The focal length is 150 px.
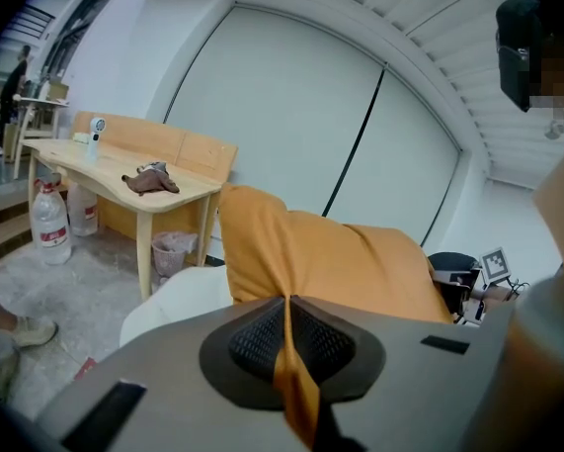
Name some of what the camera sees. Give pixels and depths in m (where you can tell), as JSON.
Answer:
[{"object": "wooden desk", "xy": [89, 161]}, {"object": "water jug", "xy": [49, 225]}, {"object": "orange pillow", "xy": [337, 257]}, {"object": "white rounded seat", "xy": [173, 303], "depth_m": 0.417}]

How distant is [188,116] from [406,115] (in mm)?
2177

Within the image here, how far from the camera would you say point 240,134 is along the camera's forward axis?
109.8cm

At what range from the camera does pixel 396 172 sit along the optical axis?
1299 millimetres

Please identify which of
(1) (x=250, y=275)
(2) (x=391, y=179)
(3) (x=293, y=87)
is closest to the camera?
(1) (x=250, y=275)

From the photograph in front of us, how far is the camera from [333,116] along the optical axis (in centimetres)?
110.3

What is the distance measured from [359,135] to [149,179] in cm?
156.1

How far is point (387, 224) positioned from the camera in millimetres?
1482

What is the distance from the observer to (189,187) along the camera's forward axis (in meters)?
0.534

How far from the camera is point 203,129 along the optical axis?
1.047 m

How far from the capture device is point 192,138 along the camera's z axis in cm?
88.1

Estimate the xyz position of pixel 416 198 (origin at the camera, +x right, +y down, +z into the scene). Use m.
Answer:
(1.613, -0.329, 1.409)

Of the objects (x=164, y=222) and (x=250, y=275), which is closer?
(x=250, y=275)

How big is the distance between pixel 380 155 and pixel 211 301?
1.760 m

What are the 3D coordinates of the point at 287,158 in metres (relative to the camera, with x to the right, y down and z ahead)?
(0.049, -0.574, 1.202)

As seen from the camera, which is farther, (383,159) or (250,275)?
(383,159)

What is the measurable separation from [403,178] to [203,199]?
6.346 feet

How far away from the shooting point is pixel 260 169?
1.212m
